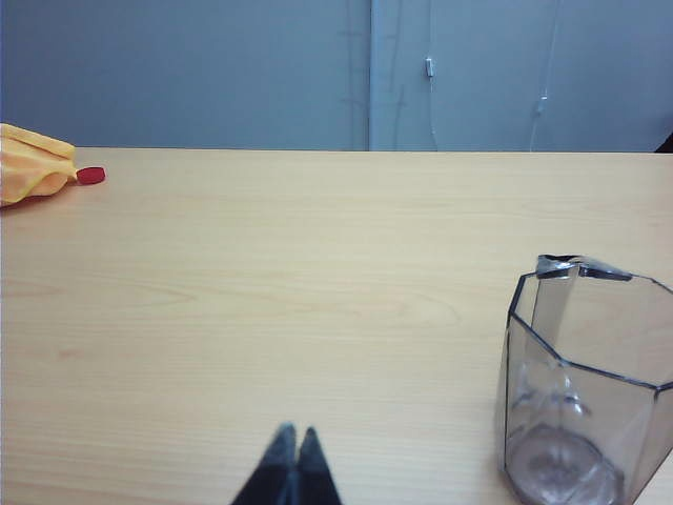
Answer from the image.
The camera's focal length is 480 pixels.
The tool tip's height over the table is 0.146 m.
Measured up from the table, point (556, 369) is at 0.094 m.
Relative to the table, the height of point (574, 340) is 0.059 m.
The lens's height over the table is 0.226 m.
